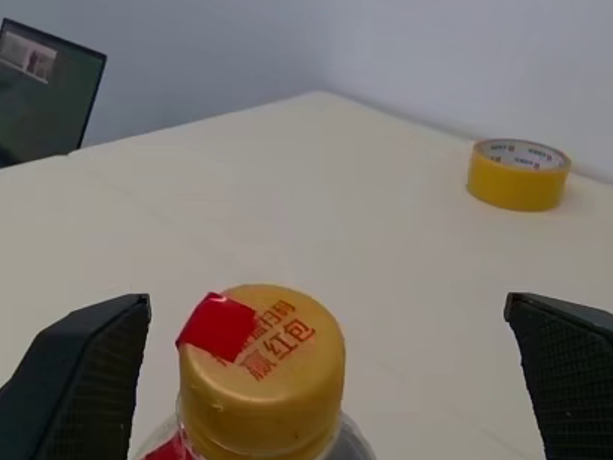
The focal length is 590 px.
From the camera's point of view, is the point at (255, 327) more than 20 centimeters away? Write 1 for yes and 0 for no.
0

What's the distance from my viewpoint to the point at (538, 390) (centimetres)?
9.6

Hey, which is nearer the camera, the point at (201, 408) or the point at (420, 119)?
point at (201, 408)

how about the point at (137, 330), is it farther than 20 centimeters from the camera
Write 1 for yes and 0 for no.
0

